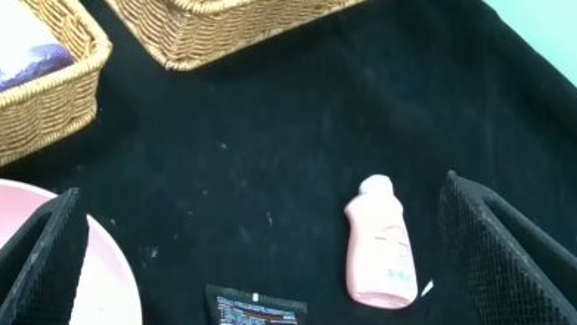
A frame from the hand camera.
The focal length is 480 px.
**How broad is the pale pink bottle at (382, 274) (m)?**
Approx. 0.048 m

